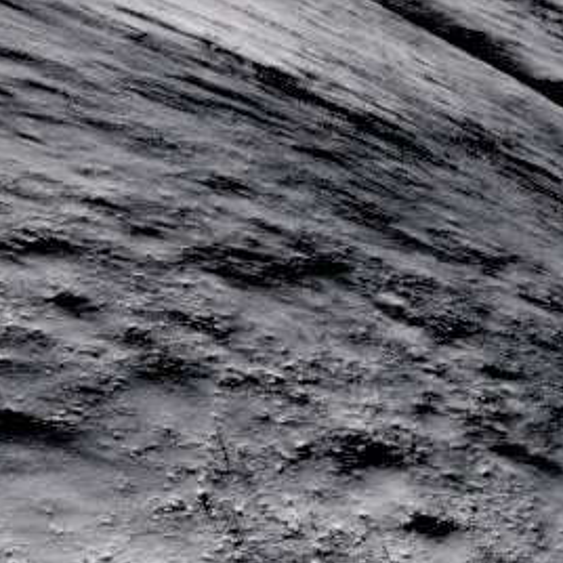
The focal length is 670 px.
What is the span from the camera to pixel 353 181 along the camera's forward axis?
14372mm

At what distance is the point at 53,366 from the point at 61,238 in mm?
2240

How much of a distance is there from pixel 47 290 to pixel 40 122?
425 centimetres

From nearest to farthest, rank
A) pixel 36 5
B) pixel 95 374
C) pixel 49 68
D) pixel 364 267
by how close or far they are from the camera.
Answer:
pixel 95 374 < pixel 364 267 < pixel 49 68 < pixel 36 5

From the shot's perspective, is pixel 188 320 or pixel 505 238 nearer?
pixel 188 320

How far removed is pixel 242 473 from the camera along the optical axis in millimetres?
5873

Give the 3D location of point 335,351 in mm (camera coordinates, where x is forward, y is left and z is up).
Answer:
(8275, -681, -892)

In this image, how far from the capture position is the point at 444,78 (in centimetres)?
3097

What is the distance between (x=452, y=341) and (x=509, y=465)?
8.99ft

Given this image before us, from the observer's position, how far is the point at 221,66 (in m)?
17.3

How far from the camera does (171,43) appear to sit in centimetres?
1725

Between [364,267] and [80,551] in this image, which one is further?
[364,267]

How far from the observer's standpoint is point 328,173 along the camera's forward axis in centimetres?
1408

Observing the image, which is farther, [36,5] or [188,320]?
[36,5]

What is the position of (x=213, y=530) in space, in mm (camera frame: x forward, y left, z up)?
(5176, 542, -1977)

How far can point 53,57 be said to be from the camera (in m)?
13.2

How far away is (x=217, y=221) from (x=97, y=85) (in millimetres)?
4238

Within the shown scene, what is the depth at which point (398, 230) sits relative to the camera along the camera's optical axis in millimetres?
13187

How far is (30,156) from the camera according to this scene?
31.5ft

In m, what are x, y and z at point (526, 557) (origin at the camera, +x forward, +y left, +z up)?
(6.16, -2.48, -2.78)

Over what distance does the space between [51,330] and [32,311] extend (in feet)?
0.96

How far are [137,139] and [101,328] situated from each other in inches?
207

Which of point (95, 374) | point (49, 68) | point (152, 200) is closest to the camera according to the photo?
point (95, 374)
